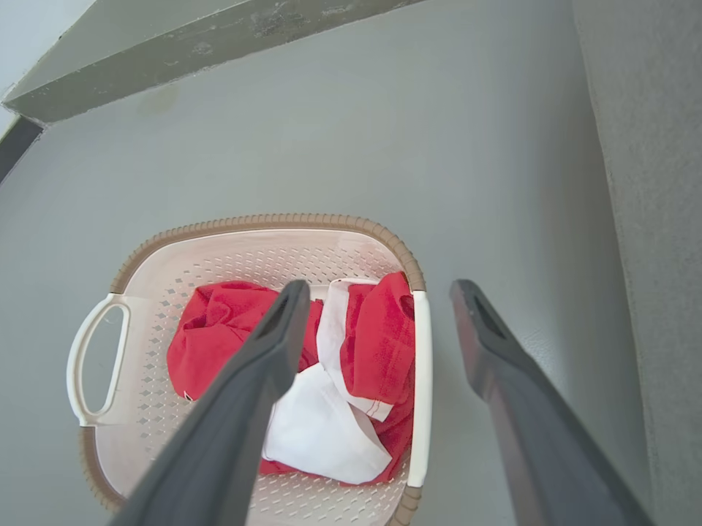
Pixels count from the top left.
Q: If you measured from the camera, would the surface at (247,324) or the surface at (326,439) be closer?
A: The surface at (326,439) is closer.
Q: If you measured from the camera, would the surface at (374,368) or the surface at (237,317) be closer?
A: The surface at (374,368) is closer.
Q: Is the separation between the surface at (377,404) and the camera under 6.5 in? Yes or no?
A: No.
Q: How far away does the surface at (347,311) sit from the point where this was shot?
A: It's roughly 12.8 in from the lens.
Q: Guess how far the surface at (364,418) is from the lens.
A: Looks like 12.0 in.
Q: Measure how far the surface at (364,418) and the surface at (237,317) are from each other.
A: About 5.8 in.
